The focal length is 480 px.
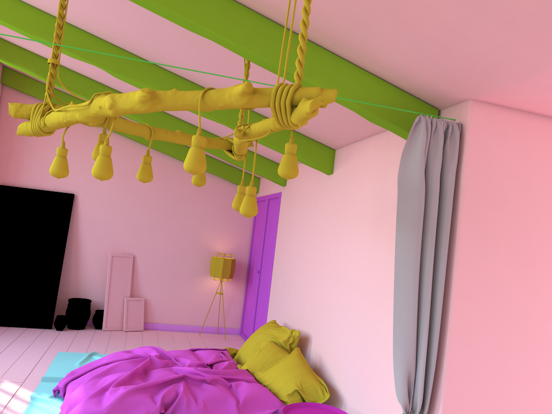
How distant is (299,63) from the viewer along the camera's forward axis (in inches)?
84.3

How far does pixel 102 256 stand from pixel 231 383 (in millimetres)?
4518

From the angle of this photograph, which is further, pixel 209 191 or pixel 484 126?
pixel 209 191

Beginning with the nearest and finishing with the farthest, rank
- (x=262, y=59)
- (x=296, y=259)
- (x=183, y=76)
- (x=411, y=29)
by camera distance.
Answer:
(x=411, y=29), (x=262, y=59), (x=183, y=76), (x=296, y=259)

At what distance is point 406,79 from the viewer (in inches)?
130

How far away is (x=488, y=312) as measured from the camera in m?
3.24

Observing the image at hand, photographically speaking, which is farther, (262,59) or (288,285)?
(288,285)

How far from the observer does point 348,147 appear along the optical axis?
5140mm

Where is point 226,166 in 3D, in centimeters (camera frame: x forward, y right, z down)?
(874, -90, -85)

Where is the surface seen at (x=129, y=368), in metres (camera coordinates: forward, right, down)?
(4.80, -1.47, 1.57)

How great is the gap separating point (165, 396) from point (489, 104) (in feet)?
11.4

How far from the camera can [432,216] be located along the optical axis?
126 inches

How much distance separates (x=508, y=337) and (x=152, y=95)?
2.79 metres

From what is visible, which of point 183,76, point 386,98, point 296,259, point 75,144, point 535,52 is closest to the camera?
point 535,52

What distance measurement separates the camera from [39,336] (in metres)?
7.11

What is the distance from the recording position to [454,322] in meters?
3.17

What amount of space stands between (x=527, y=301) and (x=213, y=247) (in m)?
6.17

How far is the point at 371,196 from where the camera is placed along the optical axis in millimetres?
4471

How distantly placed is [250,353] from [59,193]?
4565 millimetres

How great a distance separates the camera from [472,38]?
2.61m

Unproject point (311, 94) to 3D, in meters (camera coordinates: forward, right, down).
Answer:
(2.07, 0.15, -0.51)

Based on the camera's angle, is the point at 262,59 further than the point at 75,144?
No

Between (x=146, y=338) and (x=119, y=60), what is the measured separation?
15.2 ft
